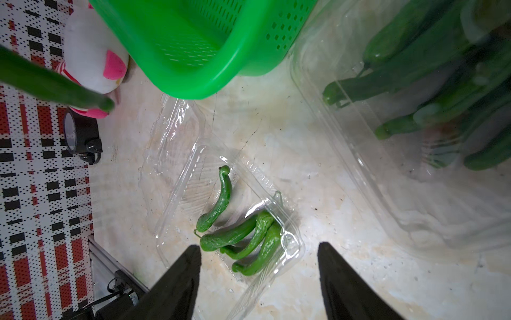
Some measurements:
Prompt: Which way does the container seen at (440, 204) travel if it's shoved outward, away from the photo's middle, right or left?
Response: right

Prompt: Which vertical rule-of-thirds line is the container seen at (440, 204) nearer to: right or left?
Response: right

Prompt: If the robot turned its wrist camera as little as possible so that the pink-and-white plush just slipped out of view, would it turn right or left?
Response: right

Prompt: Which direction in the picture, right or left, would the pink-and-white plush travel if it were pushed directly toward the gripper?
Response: right

